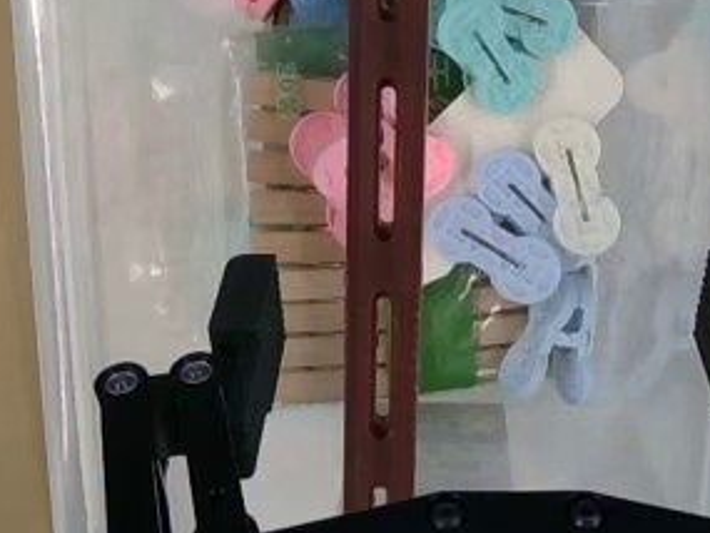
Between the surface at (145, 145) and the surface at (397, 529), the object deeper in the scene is the surface at (145, 145).
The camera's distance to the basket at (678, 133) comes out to 0.384 m.
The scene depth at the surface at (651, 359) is 0.406 m.
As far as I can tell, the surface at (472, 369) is 0.395 m from the camera.
